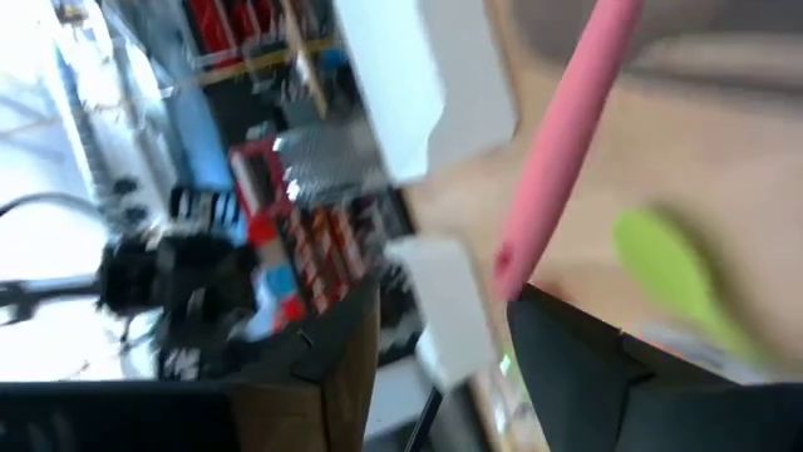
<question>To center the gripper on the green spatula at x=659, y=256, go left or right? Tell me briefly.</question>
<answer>Right, as far as I can tell.</answer>
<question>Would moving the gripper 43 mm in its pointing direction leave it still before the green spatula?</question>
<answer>Yes.</answer>
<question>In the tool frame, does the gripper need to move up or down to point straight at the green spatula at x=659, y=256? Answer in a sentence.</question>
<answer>It's down.</answer>
